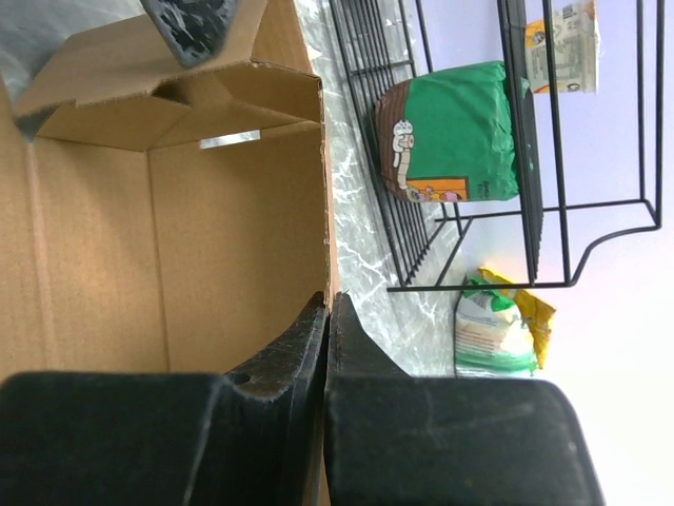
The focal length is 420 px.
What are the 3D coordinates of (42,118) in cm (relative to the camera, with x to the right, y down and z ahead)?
(-10.9, -4.8, 14.9)

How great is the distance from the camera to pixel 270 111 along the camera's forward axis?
0.163 meters

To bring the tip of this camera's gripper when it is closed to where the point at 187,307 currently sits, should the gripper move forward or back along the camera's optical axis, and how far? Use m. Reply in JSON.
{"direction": "forward", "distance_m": 0.041}

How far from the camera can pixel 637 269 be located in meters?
0.593

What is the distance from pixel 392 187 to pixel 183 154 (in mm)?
242

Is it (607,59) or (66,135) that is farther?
(607,59)

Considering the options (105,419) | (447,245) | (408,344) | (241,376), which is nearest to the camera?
(105,419)

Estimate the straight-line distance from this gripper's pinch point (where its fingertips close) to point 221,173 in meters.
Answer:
0.080

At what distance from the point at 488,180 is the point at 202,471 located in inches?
14.26

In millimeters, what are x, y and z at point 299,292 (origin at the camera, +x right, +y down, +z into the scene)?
(-19, 18, 178)

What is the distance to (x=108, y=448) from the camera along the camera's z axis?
0.031 m

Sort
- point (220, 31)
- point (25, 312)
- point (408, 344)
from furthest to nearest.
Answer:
point (408, 344)
point (25, 312)
point (220, 31)

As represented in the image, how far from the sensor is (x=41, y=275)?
5.95 inches

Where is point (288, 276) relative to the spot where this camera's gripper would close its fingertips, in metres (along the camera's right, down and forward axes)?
(-0.019, -0.007, 0.030)

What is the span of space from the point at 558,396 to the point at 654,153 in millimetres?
610

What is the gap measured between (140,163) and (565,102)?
1.723 ft

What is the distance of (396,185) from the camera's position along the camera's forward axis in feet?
1.283

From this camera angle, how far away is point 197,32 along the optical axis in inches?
4.22

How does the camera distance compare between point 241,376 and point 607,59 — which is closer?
point 241,376

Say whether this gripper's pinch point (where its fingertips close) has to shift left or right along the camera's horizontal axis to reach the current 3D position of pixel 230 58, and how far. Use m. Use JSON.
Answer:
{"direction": "left", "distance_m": 0.026}

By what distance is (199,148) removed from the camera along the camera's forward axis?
18.4 cm

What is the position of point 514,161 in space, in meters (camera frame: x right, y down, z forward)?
(0.145, -0.076, 0.353)

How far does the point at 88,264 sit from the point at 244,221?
0.064 metres

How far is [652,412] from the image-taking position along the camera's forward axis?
636 millimetres

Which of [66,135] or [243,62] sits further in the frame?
[66,135]

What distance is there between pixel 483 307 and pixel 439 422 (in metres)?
0.595

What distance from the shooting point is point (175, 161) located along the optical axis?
18.8 centimetres
